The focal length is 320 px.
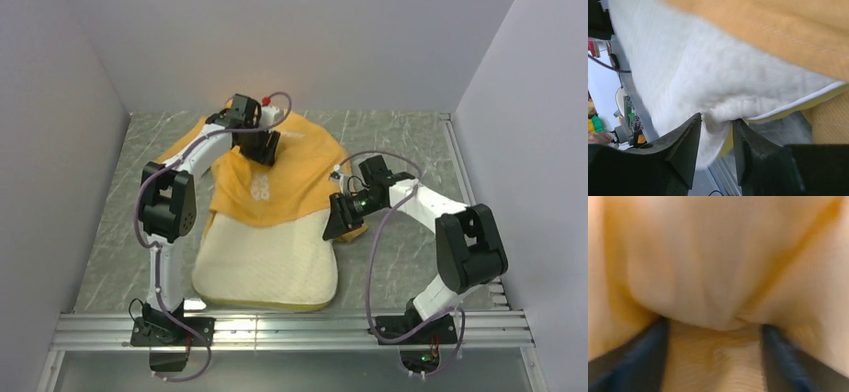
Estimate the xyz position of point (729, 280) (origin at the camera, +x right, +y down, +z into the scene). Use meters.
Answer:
(0.004, -0.005, 0.116)

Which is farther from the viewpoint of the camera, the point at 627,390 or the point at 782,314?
the point at 782,314

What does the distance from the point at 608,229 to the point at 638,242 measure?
0.035ft

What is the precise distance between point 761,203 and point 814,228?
2.1 centimetres

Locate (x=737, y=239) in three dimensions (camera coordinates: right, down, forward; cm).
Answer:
(0.7, -1.9, 11.0)

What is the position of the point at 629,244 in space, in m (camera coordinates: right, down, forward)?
(-0.031, -0.017, 0.112)

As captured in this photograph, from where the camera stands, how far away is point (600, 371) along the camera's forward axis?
0.283ft

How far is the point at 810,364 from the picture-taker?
9.2 centimetres

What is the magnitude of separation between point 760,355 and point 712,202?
2.55 inches

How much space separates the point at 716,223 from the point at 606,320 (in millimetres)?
54

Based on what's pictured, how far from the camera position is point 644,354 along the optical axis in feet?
0.353

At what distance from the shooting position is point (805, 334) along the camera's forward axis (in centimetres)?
12.5

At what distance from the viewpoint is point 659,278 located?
11.7 cm

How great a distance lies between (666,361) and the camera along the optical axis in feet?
0.421

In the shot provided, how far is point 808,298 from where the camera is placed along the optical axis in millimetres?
117

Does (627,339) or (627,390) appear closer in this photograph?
(627,390)

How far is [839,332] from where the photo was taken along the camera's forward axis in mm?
122

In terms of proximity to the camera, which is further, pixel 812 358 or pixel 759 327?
pixel 759 327

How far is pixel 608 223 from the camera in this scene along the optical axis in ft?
0.358

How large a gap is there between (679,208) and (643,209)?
0.039 ft

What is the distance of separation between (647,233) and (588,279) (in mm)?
28
